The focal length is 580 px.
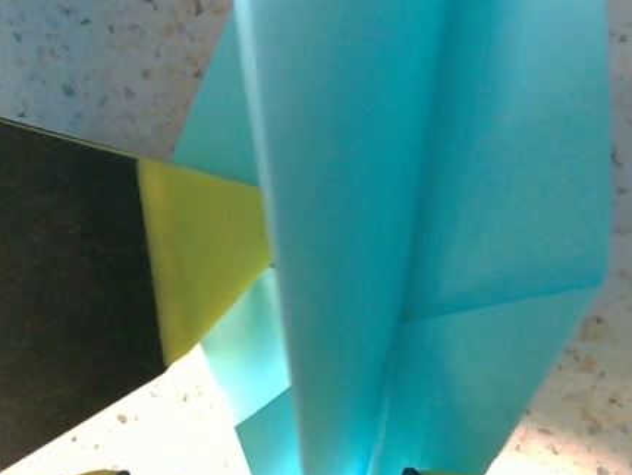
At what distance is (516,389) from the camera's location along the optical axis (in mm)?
109

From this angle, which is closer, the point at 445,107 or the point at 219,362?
the point at 445,107

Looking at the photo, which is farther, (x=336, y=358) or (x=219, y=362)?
(x=219, y=362)

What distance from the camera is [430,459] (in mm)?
113

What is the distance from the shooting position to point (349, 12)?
0.10 meters

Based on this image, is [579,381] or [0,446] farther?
[579,381]

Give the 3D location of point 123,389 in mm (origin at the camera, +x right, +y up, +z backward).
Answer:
(-32, -25, -91)

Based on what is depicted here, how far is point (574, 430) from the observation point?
0.350ft

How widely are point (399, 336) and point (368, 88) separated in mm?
48

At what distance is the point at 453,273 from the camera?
110 millimetres

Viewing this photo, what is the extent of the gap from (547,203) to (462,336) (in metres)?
0.03

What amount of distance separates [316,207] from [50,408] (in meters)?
0.06

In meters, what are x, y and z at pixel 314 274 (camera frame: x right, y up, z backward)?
(0.000, -0.007, -0.105)

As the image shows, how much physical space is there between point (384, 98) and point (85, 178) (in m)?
0.05

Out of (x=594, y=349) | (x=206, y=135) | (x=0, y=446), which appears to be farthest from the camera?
(x=206, y=135)

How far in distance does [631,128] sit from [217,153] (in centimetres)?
7.9

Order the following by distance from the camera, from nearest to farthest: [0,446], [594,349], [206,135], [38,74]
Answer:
[0,446] → [594,349] → [206,135] → [38,74]

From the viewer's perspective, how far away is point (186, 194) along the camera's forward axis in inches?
3.71

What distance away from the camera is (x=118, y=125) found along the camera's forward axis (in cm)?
14.3

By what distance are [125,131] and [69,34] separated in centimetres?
3.0

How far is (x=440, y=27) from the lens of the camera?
0.10m

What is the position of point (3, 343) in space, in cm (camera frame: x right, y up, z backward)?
(-4.7, -1.6, -8.2)

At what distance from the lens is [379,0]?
0.327 feet
